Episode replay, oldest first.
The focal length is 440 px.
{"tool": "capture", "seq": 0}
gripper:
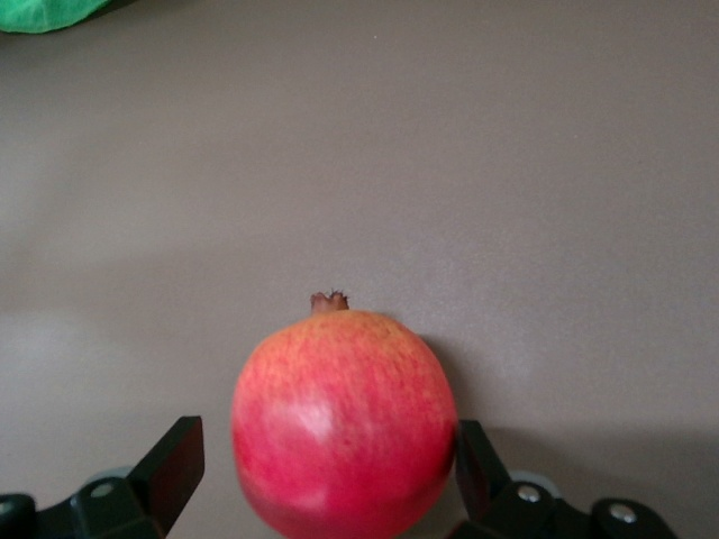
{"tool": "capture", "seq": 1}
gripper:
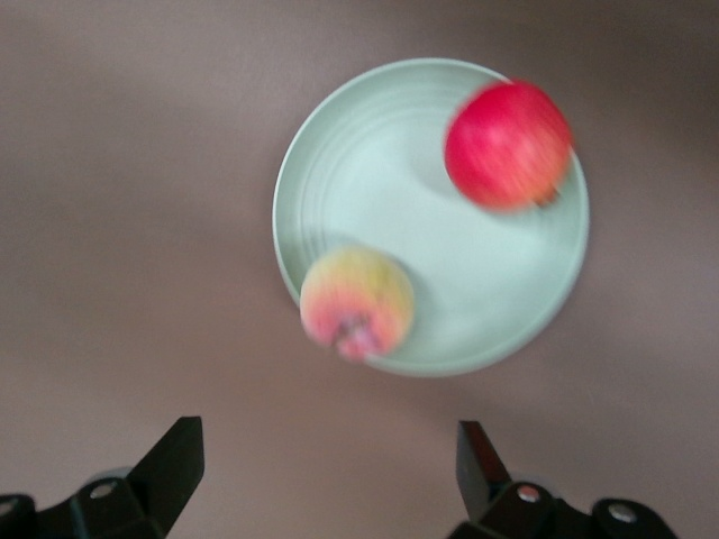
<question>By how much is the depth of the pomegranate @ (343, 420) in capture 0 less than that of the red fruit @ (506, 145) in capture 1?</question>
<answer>13.5cm</answer>
